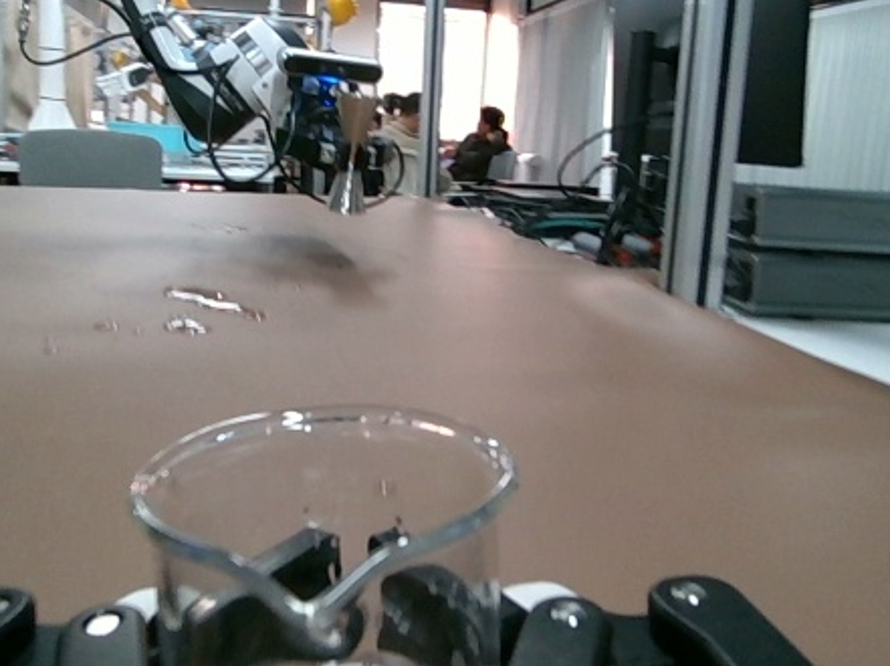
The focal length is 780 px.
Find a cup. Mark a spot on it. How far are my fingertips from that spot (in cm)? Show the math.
Where the fingertips would meet: pixel (360, 540), depth ≈ 16.4 cm
Cup: pixel (323, 539), depth ≈ 11.4 cm
Ahead = object depth - fingertip depth = 11.4 - 16.4 = -5.0 cm
Right of the fingertips ≈ -0.2 cm
Down from the fingertips ≈ -1.8 cm
Total distance = √(ahead² + right² + down²) = √((-5.0)² + (-0.2)² + (-1.8)²) = 5.3 cm
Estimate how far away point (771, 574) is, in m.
0.260
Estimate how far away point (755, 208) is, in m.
0.731
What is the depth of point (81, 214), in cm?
119.3
